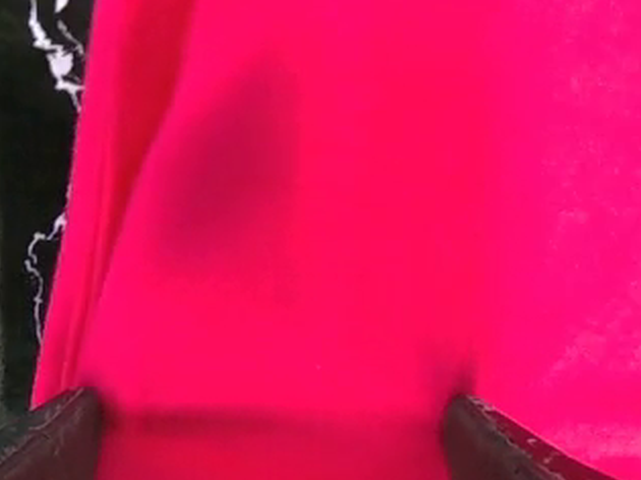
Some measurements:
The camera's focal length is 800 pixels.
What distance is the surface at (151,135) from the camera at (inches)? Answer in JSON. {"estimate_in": 5.1}
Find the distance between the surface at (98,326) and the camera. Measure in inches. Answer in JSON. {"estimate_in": 5.3}
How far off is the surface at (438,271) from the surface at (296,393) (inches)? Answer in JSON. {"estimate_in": 1.3}
